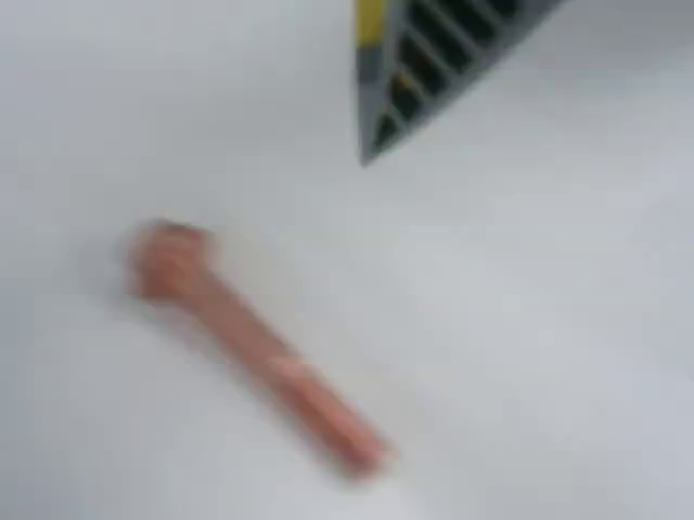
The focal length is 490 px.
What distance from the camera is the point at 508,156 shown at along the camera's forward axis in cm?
22.1

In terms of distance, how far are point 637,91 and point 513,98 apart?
0.055m

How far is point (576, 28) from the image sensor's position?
20.6cm

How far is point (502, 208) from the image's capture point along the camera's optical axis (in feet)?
0.749

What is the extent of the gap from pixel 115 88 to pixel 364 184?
0.112 m

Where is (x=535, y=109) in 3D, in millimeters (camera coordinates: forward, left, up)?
(216, -83, 66)

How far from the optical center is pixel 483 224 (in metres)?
0.230

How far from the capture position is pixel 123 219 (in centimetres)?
22.1

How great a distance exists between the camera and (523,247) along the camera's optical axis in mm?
235

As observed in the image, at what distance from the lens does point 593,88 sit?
21.4cm

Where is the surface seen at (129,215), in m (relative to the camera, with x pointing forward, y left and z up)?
(0.220, 0.097, 0.020)

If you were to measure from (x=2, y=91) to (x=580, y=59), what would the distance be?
242 mm

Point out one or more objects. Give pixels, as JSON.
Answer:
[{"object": "bolt", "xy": [255, 347]}]

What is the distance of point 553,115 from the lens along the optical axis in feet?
0.711

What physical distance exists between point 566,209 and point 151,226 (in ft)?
0.629
